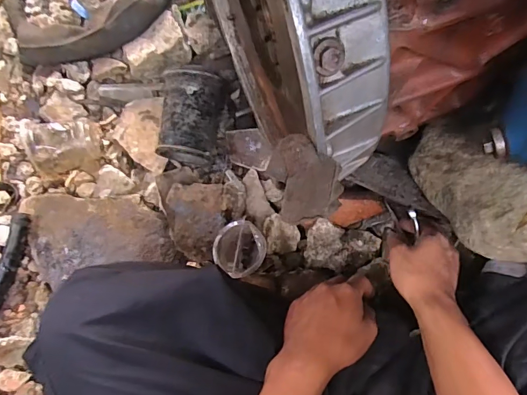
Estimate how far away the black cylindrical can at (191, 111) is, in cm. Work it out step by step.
Opposite edges: (196, 68), (188, 166)
True size ≈ 14.3 cm
Apparent size = √((196 − 188)² + (166 − 68)²) = 98 px
Focal length ≈ 410 px
Distance = focal length × true size / apparent size = 410 × 14.3 / 98 = 59.8 cm
